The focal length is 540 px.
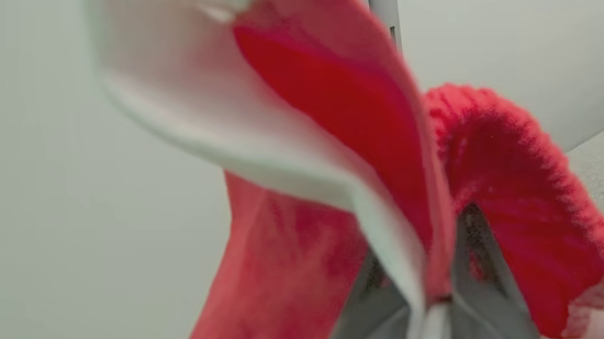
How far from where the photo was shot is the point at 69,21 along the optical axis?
1.714ft

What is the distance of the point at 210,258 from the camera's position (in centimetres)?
65.5

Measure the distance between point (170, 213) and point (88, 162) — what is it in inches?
3.78

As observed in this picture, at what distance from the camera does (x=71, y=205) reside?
1.841 ft

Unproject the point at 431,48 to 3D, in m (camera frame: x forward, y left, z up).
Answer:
(0.773, -0.186, 0.178)

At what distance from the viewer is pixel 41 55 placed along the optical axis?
51.8 cm

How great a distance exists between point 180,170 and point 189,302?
15.4 centimetres

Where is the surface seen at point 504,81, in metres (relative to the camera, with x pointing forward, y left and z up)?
(0.884, -0.344, 0.154)

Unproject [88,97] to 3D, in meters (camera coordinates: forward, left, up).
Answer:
(0.546, 0.185, 0.065)

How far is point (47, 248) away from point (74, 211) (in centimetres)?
4.0

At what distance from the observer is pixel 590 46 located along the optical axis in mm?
1023

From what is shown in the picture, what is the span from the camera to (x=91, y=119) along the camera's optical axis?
0.551 meters

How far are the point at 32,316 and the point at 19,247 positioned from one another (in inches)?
2.76

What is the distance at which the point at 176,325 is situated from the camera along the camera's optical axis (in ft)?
2.129

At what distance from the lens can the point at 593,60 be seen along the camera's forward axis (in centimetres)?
104.2

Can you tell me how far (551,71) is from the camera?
3.169 ft
